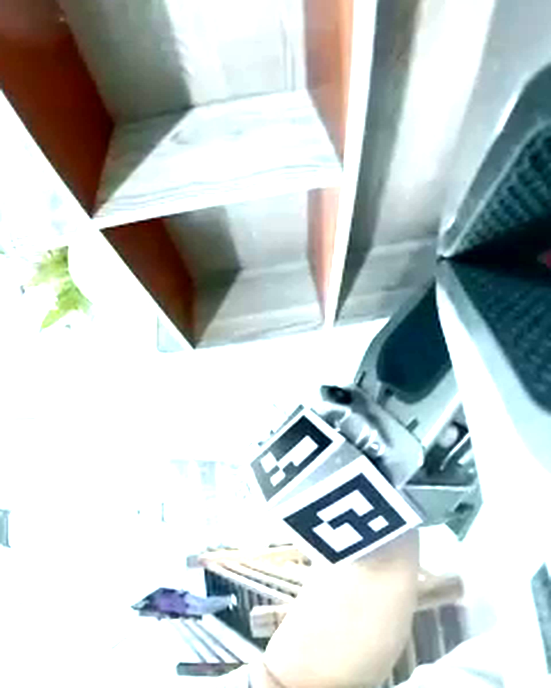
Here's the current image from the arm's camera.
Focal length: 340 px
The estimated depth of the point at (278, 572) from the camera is 333.3 cm.
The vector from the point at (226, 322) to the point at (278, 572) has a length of 363.9 cm.
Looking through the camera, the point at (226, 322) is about 53.3 cm away.
